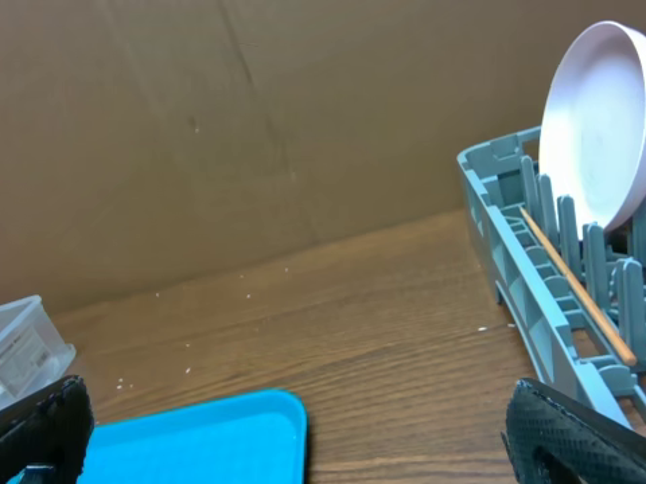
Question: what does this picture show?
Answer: It's a gripper's view of a wooden tabletop with a dish rack on the right and a blue tray on the left, in front of a brown backdrop.

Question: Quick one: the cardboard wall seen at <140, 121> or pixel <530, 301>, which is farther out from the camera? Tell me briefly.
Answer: Looks like the cardboard wall seen at <140, 121>.

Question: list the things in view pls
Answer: Dish rack, white dish, wooden stick, blue tray, clear plastic container, wood-grain surface, brown wall and two dark gripper fingers.

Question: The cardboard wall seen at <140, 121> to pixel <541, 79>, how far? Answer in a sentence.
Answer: The distance is about 52.8 cm.

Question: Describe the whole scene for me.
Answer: A grey-blue dish rack stands on a wood-grain surface at the right, holding a white dish upright and a thin wooden stick. A bright blue tray lies at the lower left near a clear plastic container, with a plain brown wall behind. Dark gripper fingers show at both lower corners, and small white specks are scattered on the surface.

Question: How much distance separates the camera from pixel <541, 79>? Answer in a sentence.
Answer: The depth is 54.2 cm.

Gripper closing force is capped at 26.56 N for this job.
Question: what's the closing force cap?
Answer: 26.56 N

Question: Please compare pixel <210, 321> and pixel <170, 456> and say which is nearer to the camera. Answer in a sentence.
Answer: Pretty sure it's pixel <170, 456>.

